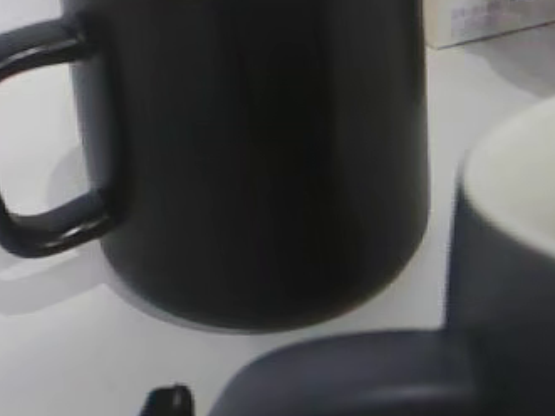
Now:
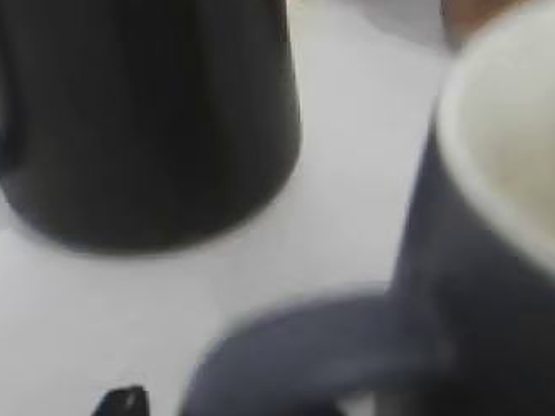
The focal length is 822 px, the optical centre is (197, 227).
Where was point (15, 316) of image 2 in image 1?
[108, 385]
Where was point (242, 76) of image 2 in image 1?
[371, 141]
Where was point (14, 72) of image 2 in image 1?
[125, 127]
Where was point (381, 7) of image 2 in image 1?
[510, 58]
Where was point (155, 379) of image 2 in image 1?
out of view
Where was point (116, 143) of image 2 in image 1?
[229, 208]
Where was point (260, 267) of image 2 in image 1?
hidden
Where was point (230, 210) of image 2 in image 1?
[346, 284]
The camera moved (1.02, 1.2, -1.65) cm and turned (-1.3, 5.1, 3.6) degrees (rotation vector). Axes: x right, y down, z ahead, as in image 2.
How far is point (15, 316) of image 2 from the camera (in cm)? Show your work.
Same point in image 1: (108, 385)
Lens distortion: small
Corrected for the turn = (108, 385) rotated by (1.3, -5.1, -3.6) degrees = (43, 375)
Shift in y = 375 − 316 = 59 px
Pixels from centre = 375 − 227 = 148 px
Depth = (focal length × move down − pixels from centre × move ahead) / shift = (822 × 1.2 − 148 × (-1.65)) / 59 = (986.4 − (-244.2)) / 59 = 1230.6 / 59 = 20.9 cm
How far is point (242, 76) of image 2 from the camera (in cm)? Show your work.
Same point in image 1: (371, 141)
Lens distortion: small
Corrected for the turn = (371, 141) rotated by (1.3, -5.1, -3.6) degrees = (290, 115)
Shift in x = 290 − 242 = 48 px
Pixels from centre = 290 − 197 = 93 px
Depth = (focal length × move right − pixels from centre × move ahead) / shift = (822 × 1.02 − 93 × (-1.65)) / 48 = (838.44 − (-153.45)) / 48 = 991.89 / 48 = 20.7 cm
